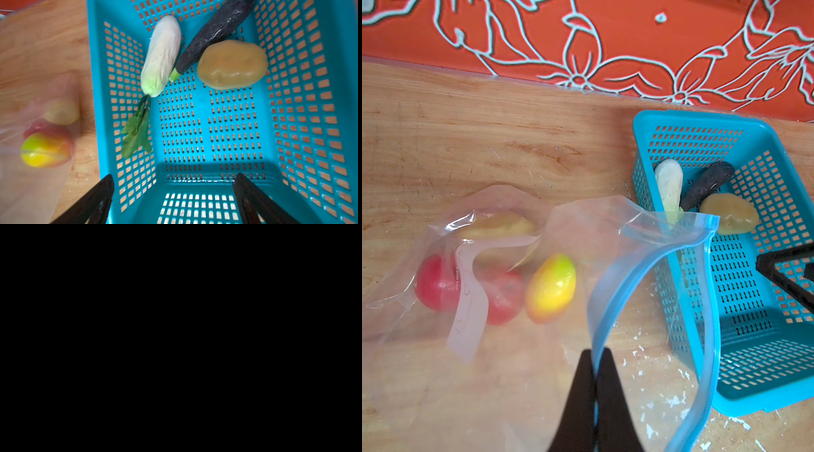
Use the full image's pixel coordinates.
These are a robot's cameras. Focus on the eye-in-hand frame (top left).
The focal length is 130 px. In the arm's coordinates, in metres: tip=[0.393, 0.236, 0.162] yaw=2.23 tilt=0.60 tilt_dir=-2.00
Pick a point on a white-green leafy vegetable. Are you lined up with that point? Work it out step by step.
White-green leafy vegetable: at (161, 58)
Where the gripper would land if it went straight down: (197, 141)
Offset right in the image ≈ -0.050 m
Offset up in the image ≈ 0.132 m
Image right, in the arm's axes = (cos(yaw), sin(yaw)) = (cos(2.23), sin(2.23)) = (-0.612, 0.790)
Image up, in the arm's axes = (-sin(yaw), cos(yaw)) = (-0.790, -0.612)
Move = offset right · image right + offset up · image up = -0.050 · (-0.612, 0.790) + 0.132 · (-0.790, -0.612) = (-0.074, -0.120) m
Target = tip + move = (0.393, 0.236) + (-0.074, -0.120) = (0.319, 0.116) m
Length of the move = √((-0.074)² + (-0.120)²) = 0.141 m
Lined up (within 0.02 m)? 0.141 ≥ 0.02, so no
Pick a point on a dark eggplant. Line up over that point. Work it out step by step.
Dark eggplant: at (209, 35)
Where the gripper would land if it went straight down: (197, 141)
Offset right in the image ≈ 0.026 m
Offset up in the image ≈ 0.162 m
Image right, in the arm's axes = (cos(yaw), sin(yaw)) = (cos(2.23), sin(2.23)) = (-0.612, 0.790)
Image up, in the arm's axes = (-sin(yaw), cos(yaw)) = (-0.790, -0.612)
Move = offset right · image right + offset up · image up = 0.026 · (-0.612, 0.790) + 0.162 · (-0.790, -0.612) = (-0.144, -0.079) m
Target = tip + move = (0.393, 0.236) + (-0.144, -0.079) = (0.249, 0.157) m
Length of the move = √((-0.144)² + (-0.079)²) = 0.164 m
Lined up before the move (within 0.02 m)? 0.164 ≥ 0.02, so no
